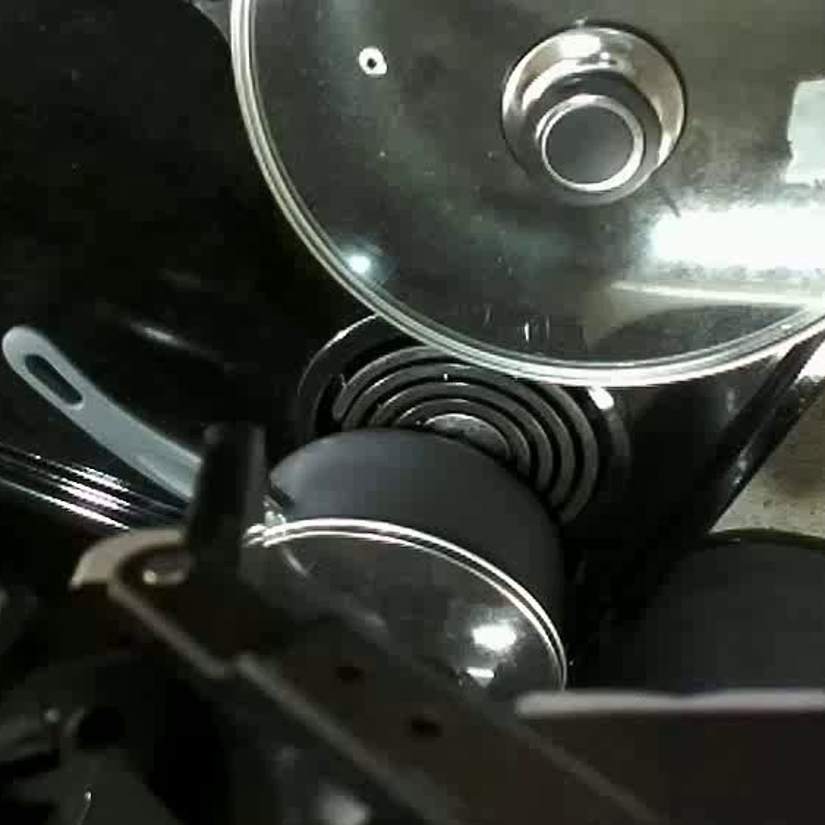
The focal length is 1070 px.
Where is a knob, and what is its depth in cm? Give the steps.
Position in the image: (591, 88)
Opposite edges: (528, 174), (656, 46)
Size in pixels = √((656 - 528)² + (174 - 46)²) = 181 px
True size ≈ 7.1 cm
Distance from the camera = focal length · true size / size in pixels = 1070 · 7.1 / 181 = 42.0 cm
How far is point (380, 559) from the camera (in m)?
0.527
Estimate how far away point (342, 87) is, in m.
0.445
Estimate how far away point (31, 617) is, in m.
0.108
